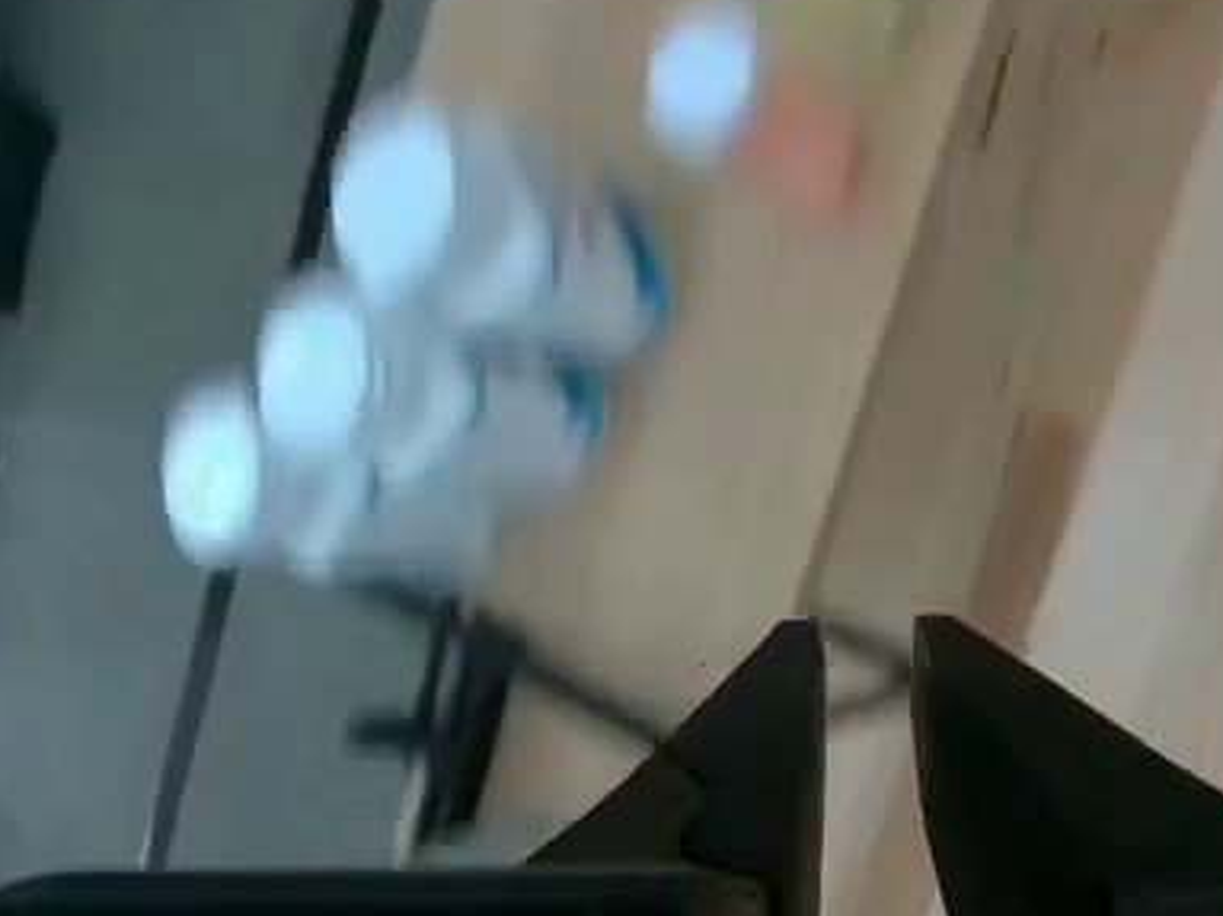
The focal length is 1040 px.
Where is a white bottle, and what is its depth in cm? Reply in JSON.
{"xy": [483, 237], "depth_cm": 23.8}
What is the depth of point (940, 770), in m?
0.09
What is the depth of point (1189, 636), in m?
0.36
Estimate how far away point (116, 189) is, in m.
2.03
